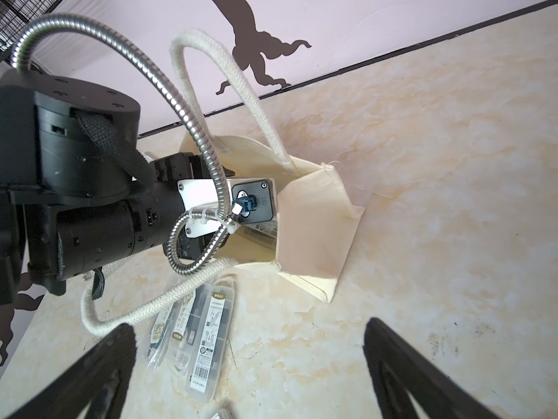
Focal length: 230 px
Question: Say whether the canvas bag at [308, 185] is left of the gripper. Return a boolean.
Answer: false

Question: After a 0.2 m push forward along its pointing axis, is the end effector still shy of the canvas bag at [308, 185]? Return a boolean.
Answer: false

